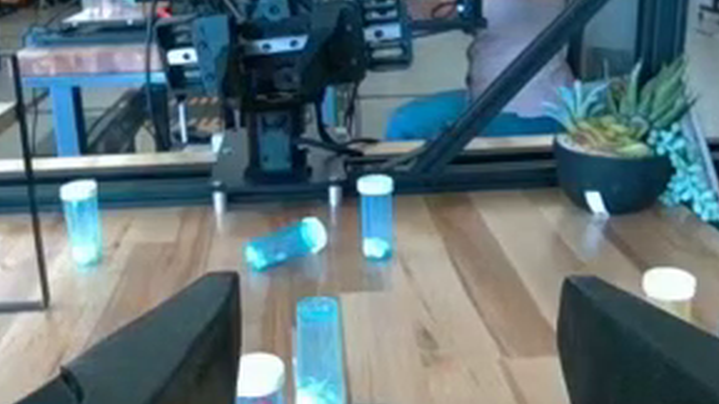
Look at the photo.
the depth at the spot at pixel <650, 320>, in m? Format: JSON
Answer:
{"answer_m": 0.091}
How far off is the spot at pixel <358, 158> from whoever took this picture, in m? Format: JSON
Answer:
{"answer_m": 0.788}
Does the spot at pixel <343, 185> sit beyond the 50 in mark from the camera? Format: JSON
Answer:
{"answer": false}
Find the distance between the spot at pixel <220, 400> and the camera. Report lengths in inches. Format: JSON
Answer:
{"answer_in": 3.6}
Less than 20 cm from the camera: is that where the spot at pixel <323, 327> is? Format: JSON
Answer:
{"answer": false}
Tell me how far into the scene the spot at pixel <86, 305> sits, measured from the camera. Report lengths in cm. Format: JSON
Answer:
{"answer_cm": 56.3}
